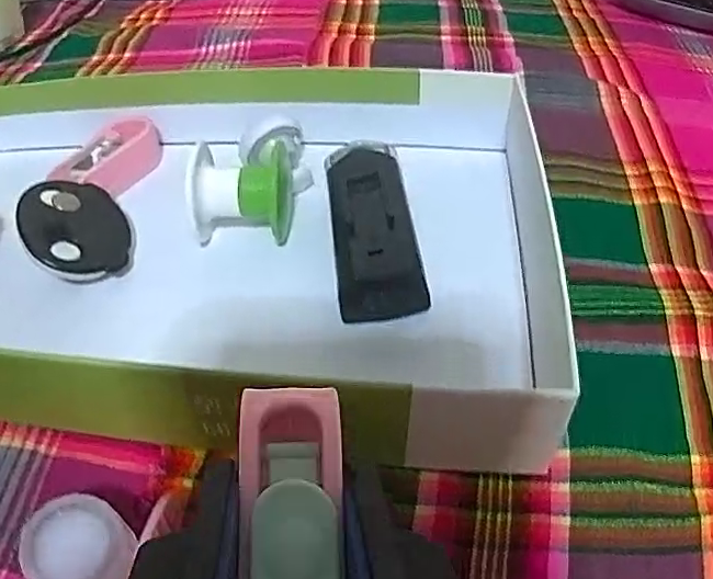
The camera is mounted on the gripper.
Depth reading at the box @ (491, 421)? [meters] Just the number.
0.149
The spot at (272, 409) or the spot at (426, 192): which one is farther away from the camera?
spot at (426, 192)
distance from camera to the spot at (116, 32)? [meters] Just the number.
0.369
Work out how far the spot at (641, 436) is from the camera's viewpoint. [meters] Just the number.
0.172
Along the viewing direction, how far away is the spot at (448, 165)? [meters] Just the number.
0.256
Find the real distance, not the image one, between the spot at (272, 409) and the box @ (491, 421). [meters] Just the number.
0.057
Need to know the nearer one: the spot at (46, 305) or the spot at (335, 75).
spot at (46, 305)
